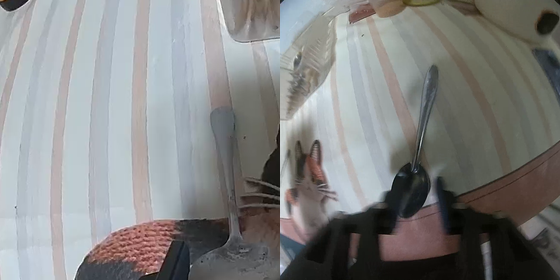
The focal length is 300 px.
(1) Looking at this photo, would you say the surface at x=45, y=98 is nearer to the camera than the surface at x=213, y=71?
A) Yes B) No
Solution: B)
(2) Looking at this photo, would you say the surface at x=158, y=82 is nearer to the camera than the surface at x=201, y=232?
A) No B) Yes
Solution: A)
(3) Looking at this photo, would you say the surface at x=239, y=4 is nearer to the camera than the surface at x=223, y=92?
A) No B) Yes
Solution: B)
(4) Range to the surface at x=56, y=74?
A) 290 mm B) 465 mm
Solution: A)
